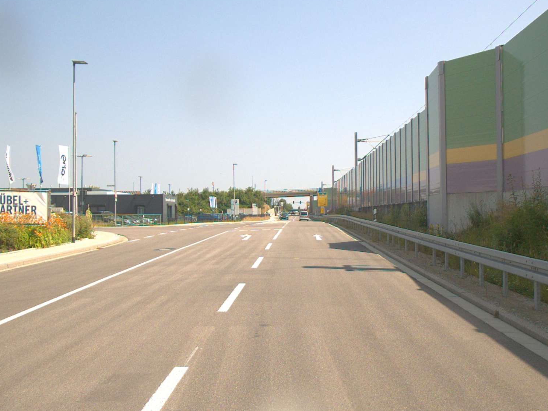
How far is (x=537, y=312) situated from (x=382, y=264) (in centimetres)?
759

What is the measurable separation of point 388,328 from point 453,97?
14.8 m

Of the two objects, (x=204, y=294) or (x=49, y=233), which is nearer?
(x=204, y=294)

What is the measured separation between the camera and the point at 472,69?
65.3 ft

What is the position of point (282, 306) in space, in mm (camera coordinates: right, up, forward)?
(133, -1487, 9073)

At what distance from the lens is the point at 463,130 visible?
20.2m

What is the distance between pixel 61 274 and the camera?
15.1 meters

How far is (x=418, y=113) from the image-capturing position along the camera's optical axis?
1253 inches

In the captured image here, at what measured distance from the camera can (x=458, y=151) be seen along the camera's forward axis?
2044 cm

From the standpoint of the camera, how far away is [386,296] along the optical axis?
10.2 m

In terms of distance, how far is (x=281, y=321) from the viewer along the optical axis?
804cm

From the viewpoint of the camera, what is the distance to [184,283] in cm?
1214

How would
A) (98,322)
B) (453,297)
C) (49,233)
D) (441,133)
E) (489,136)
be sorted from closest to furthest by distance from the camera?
1. (98,322)
2. (453,297)
3. (489,136)
4. (441,133)
5. (49,233)

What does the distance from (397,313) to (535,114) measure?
10.1 metres

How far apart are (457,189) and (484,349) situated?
1478 centimetres

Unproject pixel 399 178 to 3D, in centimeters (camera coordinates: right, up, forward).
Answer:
(816, 166, 3780)

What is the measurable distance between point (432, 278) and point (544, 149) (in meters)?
5.67

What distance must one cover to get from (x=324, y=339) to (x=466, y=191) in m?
14.8

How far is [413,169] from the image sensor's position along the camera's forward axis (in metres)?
33.8

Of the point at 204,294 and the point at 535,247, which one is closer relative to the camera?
the point at 204,294

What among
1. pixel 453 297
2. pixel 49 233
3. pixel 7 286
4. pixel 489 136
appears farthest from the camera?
pixel 49 233

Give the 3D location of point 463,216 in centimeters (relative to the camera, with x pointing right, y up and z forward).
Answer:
(664, -36, 2026)

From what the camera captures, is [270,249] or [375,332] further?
[270,249]
